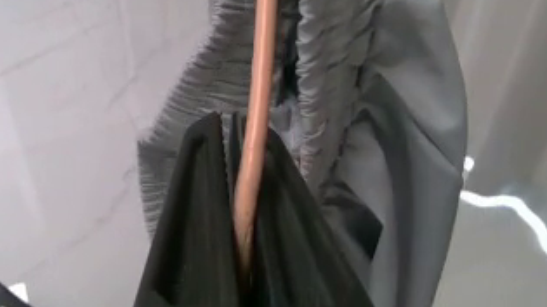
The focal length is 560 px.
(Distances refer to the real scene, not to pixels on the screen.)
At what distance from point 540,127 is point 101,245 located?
113.1 cm

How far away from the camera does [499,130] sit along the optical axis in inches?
60.07

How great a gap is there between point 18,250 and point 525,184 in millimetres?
1336

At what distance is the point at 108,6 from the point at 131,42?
35.8 cm

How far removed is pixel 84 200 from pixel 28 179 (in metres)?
0.199

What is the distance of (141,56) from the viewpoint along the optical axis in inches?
84.99

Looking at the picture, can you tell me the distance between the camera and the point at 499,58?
4.865 feet

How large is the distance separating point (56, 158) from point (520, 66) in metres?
1.279

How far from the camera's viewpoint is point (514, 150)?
1.536m

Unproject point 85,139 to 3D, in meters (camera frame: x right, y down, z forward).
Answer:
(-0.608, -0.045, 1.746)

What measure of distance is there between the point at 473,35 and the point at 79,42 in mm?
1462

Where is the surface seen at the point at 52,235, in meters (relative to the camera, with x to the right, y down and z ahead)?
(-0.593, 0.220, 1.437)

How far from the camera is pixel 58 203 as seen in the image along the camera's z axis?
1.521 metres

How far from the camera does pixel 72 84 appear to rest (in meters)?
1.972

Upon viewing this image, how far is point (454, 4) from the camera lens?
1.569m

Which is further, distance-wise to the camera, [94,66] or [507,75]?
[94,66]

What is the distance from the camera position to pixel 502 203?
5.341 ft

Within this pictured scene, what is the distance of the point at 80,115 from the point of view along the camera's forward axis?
1.840 m

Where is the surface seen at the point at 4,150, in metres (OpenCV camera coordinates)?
(-0.854, -0.010, 1.670)
